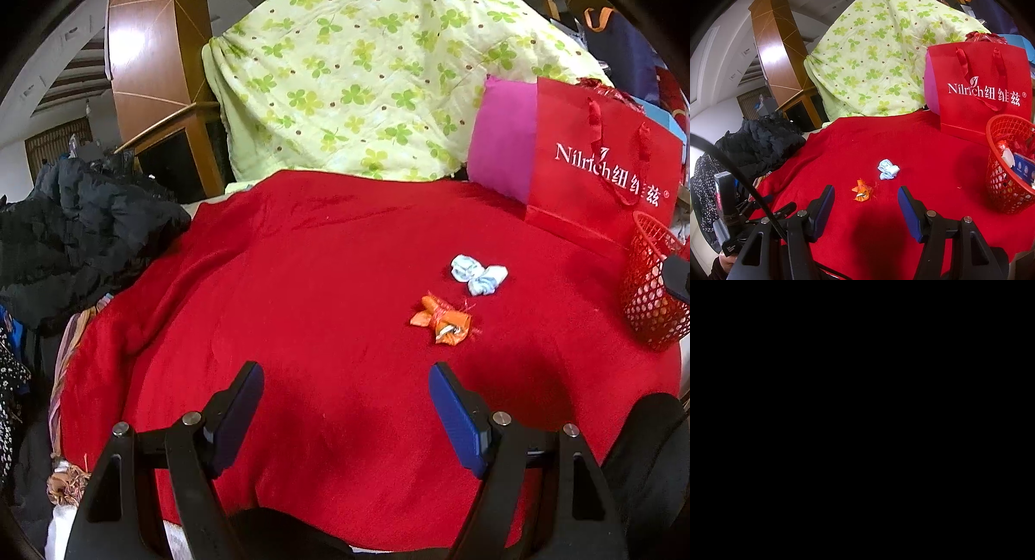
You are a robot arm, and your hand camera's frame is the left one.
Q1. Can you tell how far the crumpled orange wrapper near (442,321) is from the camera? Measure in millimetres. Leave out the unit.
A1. 291

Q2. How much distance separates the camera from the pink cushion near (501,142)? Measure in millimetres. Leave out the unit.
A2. 517

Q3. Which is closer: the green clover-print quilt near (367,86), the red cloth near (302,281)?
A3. red cloth

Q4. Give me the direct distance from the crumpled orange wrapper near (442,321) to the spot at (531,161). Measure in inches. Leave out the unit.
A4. 19.6

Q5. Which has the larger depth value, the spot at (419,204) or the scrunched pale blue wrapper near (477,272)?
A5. spot at (419,204)

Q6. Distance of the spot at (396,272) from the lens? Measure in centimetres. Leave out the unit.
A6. 40.2

